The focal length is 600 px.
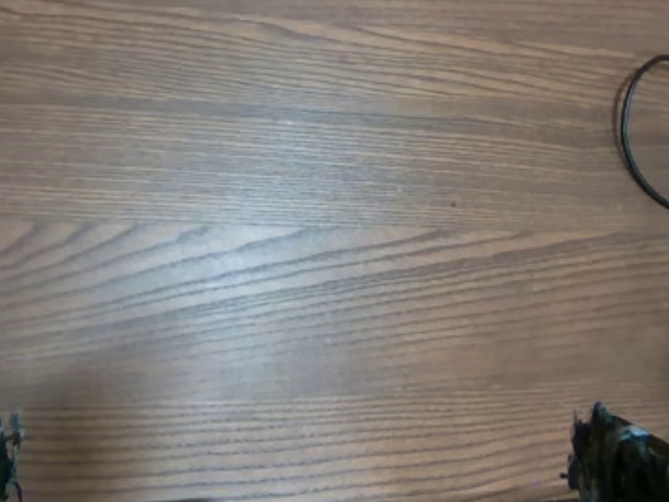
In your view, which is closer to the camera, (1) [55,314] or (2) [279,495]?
(1) [55,314]

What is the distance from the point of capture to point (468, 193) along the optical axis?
0.476 metres

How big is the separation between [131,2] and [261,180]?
16.2 centimetres

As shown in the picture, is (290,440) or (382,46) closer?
(290,440)

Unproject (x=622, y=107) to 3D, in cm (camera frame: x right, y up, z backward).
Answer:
(25.0, 12.5, -52.6)

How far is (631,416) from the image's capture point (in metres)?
0.490

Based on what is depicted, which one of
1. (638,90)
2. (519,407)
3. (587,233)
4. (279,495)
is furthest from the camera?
(638,90)

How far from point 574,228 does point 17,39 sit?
448 millimetres

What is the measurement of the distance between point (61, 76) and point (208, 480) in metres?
0.296

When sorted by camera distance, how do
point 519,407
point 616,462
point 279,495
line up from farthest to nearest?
point 519,407
point 279,495
point 616,462

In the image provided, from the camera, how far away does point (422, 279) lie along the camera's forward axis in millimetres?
457

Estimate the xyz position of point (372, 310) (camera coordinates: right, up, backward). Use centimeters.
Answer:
(2.8, -4.4, -44.3)

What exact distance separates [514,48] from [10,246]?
421 millimetres

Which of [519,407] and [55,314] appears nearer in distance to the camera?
[55,314]

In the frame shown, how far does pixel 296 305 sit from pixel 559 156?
0.256m

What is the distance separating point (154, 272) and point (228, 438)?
124 mm

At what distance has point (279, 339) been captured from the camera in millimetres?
422

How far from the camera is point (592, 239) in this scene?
502 mm

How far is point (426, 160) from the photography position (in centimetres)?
47.0

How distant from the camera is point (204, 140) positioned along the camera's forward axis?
42.4cm

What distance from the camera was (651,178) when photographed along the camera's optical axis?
1.725ft

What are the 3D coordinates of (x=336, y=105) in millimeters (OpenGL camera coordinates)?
(1, 112, -455)

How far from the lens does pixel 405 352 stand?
0.446 m
